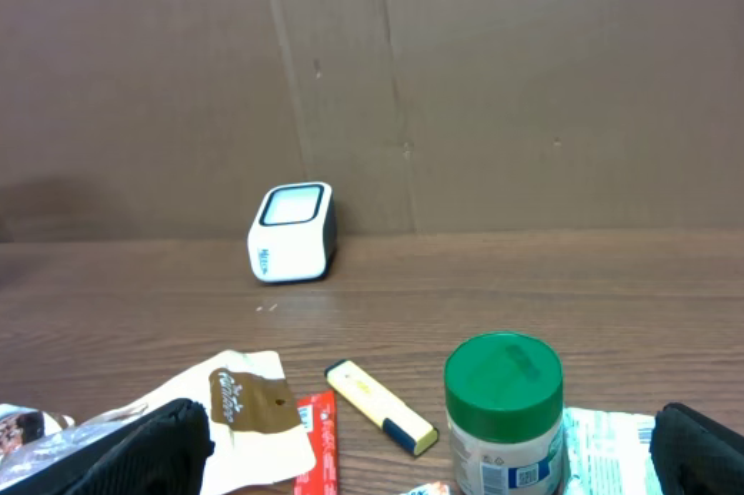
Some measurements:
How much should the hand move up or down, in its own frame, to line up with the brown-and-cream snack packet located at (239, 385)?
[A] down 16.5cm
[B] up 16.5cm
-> [A]
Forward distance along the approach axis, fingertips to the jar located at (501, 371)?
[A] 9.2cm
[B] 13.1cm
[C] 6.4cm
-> [B]
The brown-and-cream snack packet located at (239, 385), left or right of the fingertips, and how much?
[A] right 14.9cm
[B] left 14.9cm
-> [B]
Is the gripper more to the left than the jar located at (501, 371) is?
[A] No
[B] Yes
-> [B]
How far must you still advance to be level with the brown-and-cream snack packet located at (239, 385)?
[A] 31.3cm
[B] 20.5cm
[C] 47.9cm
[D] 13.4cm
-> [B]
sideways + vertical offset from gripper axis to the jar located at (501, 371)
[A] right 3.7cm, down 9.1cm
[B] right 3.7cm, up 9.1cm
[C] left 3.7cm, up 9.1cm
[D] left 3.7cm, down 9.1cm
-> [A]
